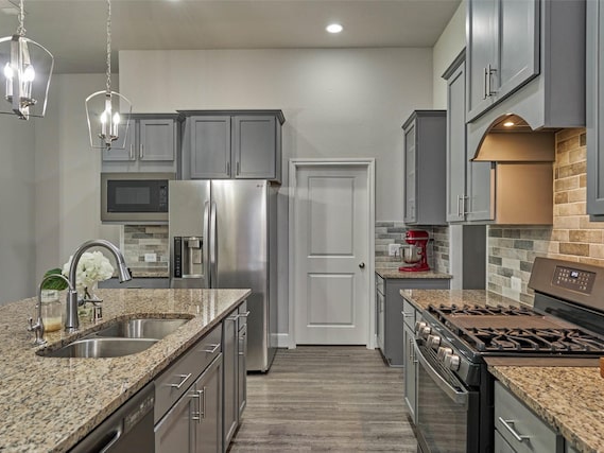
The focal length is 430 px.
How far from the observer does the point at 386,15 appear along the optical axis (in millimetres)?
4036

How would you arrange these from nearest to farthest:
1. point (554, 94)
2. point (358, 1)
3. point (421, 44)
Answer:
1. point (554, 94)
2. point (358, 1)
3. point (421, 44)

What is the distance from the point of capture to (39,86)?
2.04 meters

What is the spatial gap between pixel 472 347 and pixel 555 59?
102 cm

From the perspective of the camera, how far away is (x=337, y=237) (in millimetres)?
4931

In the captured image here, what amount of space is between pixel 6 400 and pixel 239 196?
9.76 feet

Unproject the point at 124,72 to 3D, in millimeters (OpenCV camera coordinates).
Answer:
(-2019, -1756, 5007)

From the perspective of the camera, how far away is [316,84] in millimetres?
4872

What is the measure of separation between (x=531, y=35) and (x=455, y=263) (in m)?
2.66

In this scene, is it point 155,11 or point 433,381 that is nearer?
point 433,381

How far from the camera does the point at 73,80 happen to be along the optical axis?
5.55 m

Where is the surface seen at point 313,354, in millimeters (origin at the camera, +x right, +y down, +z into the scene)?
(126, 1359, 4580)

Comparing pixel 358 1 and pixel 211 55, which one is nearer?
pixel 358 1

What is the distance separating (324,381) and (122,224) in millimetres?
2610

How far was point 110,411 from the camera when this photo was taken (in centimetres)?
108

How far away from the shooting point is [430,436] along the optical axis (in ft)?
6.82

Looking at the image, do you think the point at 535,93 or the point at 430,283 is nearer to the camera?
the point at 535,93

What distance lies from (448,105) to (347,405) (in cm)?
228

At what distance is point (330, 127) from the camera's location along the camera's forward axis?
16.0 feet

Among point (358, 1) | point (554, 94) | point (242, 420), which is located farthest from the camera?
point (358, 1)

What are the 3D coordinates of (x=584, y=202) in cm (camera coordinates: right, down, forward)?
(126, -11, 189)

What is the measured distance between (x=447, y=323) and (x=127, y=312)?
1.56 m

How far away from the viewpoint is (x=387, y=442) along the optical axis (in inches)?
106
